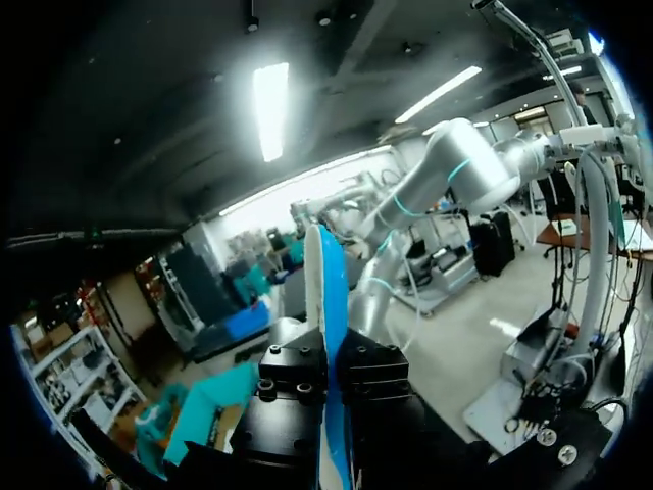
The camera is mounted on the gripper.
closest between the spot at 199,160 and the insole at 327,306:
the insole at 327,306
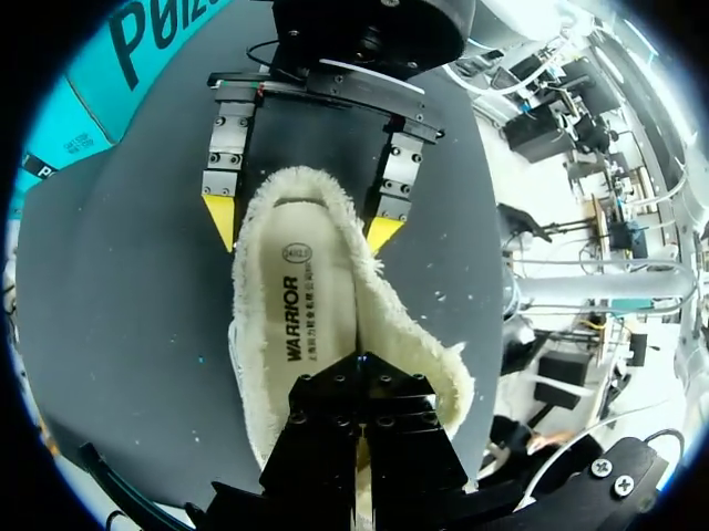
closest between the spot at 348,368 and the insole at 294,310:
the spot at 348,368
